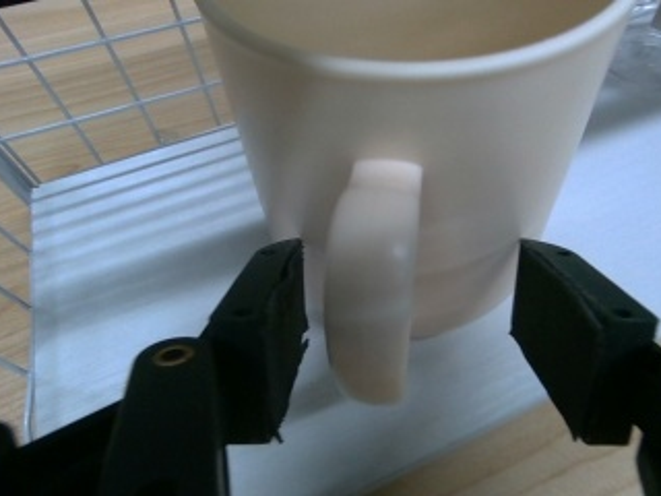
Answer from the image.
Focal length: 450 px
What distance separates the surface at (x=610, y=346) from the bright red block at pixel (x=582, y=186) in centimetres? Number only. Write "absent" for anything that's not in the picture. absent
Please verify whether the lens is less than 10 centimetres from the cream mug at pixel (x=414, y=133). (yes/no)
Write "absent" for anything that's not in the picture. yes
